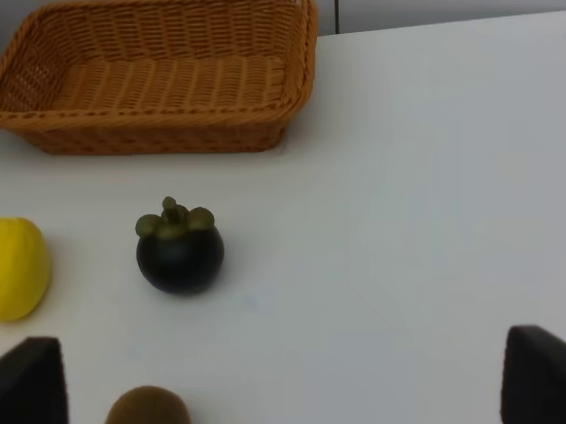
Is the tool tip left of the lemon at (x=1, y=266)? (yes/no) no
